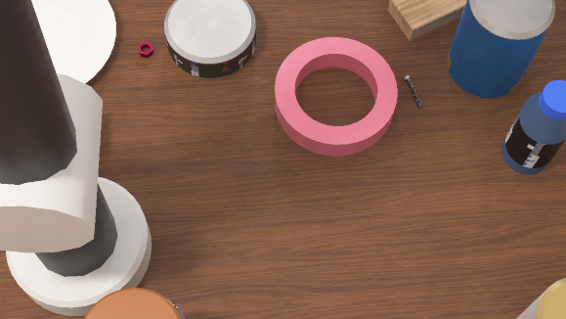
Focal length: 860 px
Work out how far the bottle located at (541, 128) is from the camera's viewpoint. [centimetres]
70.3 centimetres.
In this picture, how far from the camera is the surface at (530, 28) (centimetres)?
70.9 centimetres.
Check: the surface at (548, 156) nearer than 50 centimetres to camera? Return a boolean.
False
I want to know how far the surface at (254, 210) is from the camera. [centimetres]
75.5 centimetres.
